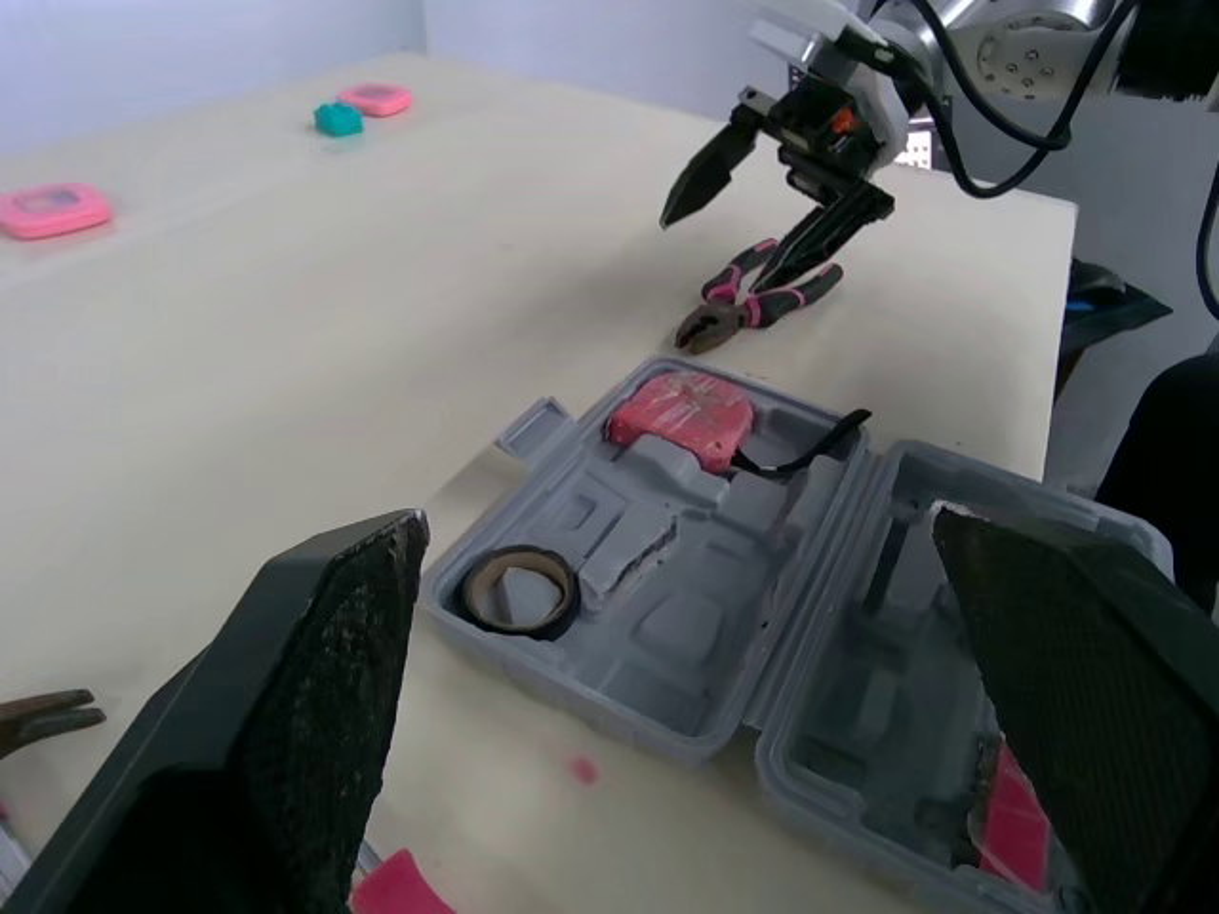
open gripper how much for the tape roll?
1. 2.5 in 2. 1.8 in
2.

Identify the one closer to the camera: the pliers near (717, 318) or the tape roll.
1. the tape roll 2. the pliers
1.

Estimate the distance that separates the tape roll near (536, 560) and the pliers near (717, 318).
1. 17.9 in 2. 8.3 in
2.

